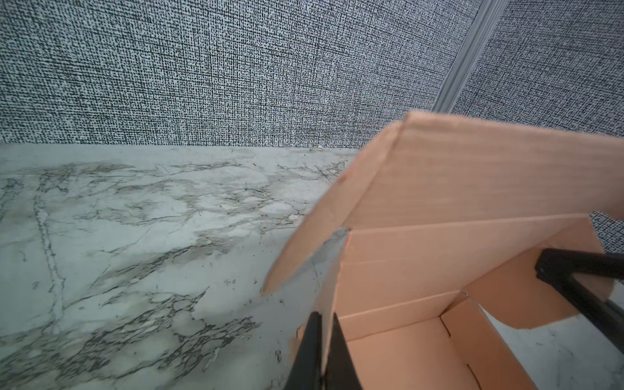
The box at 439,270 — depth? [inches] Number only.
5.1
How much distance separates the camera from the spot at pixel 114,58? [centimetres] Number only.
31.7
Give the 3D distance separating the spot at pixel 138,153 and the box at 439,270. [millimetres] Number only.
407
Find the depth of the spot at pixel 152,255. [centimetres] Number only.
20.7
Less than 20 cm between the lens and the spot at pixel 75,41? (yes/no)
no
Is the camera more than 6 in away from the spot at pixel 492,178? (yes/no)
no
